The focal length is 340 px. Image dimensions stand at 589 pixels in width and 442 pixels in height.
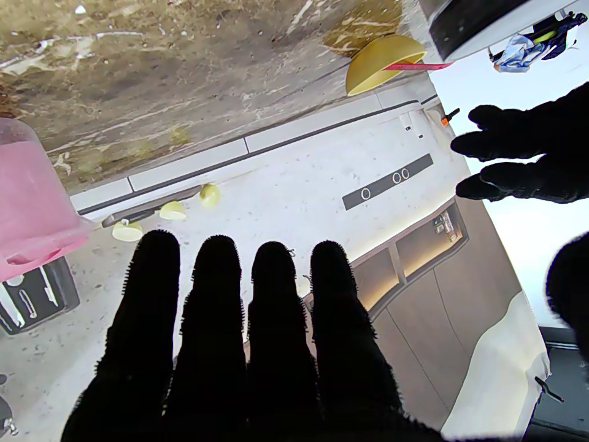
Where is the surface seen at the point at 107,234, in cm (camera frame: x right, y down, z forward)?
(-30.6, 2.2, 53.7)

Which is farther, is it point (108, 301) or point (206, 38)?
point (108, 301)

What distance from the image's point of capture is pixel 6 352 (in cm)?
44.8

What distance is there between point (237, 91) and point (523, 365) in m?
1.364

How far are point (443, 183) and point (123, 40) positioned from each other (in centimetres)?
105.4

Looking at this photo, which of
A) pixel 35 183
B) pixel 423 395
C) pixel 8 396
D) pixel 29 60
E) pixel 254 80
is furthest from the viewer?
pixel 423 395

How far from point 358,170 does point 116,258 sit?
591 millimetres

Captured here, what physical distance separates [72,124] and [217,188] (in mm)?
411

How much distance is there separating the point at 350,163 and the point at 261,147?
0.260 m

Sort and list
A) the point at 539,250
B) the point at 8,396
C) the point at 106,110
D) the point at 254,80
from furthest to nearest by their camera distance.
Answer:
1. the point at 539,250
2. the point at 8,396
3. the point at 254,80
4. the point at 106,110

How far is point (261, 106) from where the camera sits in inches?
17.31

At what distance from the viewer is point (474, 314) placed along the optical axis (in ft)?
3.528

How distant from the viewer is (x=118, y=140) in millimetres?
321

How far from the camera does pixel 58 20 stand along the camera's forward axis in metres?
0.144

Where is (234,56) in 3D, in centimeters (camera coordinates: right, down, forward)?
(-4.8, -13.0, 26.4)

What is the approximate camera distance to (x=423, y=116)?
1.059 m

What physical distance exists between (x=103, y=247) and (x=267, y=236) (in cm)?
30.2

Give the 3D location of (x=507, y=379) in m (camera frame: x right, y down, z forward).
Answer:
(0.704, 0.523, 1.125)

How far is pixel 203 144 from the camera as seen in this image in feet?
1.647

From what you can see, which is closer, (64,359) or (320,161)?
(64,359)

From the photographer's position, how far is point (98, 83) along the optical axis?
0.207m

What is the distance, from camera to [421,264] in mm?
960

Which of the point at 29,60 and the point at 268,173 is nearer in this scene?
the point at 29,60
